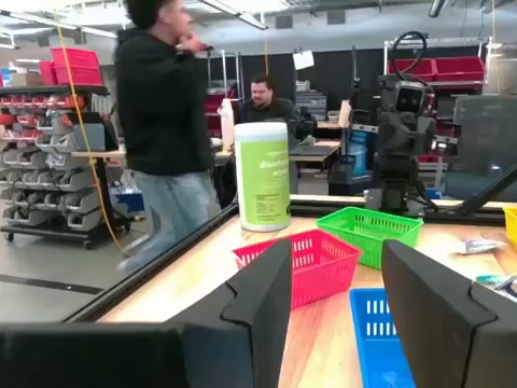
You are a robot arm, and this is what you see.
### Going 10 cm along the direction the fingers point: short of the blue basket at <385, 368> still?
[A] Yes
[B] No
A

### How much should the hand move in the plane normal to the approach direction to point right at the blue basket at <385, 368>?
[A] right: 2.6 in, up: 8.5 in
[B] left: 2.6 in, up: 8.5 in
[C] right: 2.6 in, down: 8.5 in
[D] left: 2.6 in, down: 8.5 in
C

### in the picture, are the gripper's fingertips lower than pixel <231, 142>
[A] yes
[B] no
A

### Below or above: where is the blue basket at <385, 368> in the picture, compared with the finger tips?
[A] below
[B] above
A

